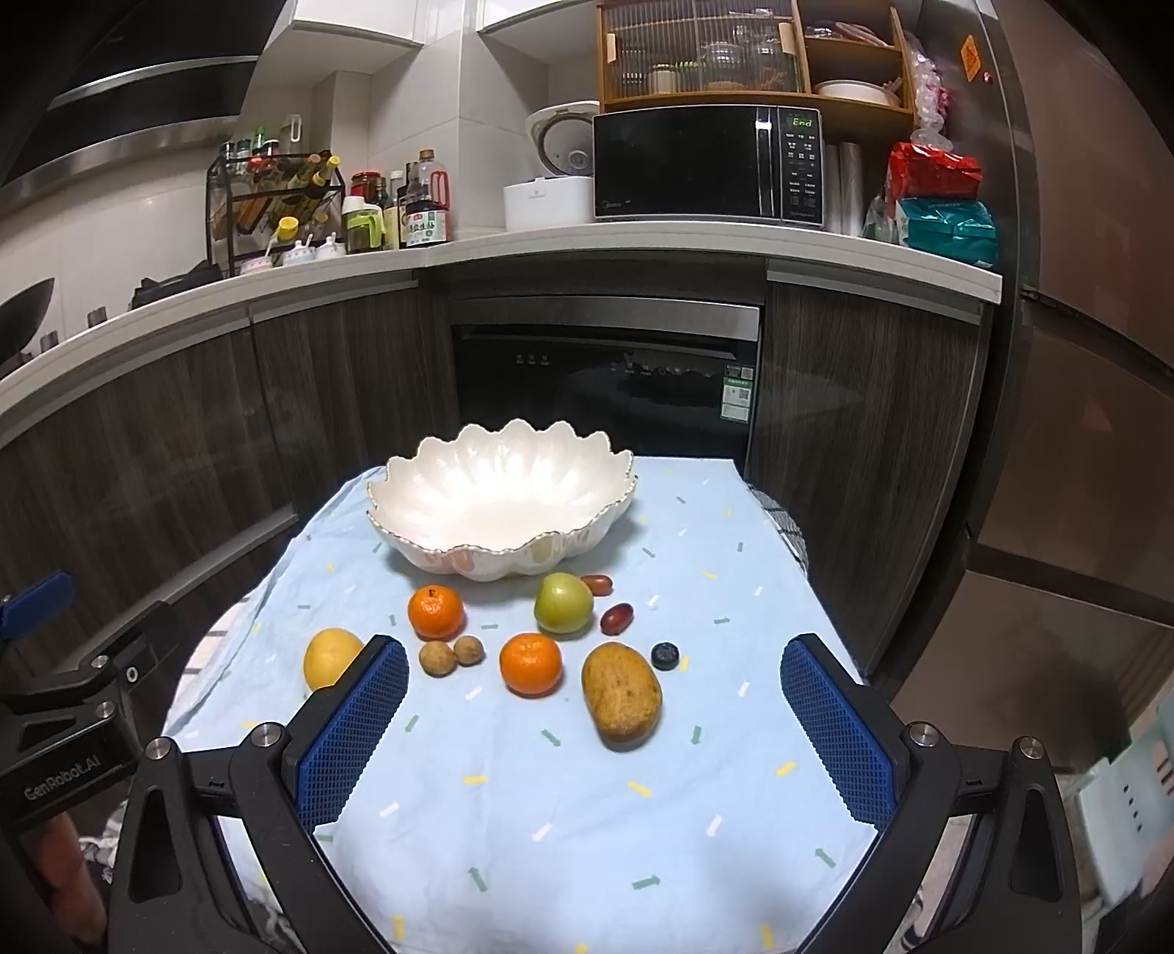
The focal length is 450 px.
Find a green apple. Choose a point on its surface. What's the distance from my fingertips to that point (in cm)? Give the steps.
Where the fingertips would meet: at (597, 629), depth ≈ 12.9 cm
Green apple: at (564, 604), depth ≈ 33.7 cm
Forward = object depth - fingertip depth = 33.7 - 12.9 = 20.8 cm
Right of the fingertips ≈ -2.4 cm
Down from the fingertips ≈ 3.9 cm
Total distance = sqrt(forward^2 + right^2 + down^2) = sqrt(20.8^2 + (-2.4)^2 + 3.9^2) = 21.3 cm
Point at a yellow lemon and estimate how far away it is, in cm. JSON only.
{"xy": [332, 650], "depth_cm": 26.3}
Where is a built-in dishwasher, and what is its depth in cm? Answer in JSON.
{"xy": [662, 376], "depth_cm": 67.4}
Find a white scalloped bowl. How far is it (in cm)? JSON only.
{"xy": [483, 505], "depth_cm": 52.9}
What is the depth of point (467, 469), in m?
0.556
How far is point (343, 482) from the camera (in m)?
0.739
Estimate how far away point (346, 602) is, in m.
0.377
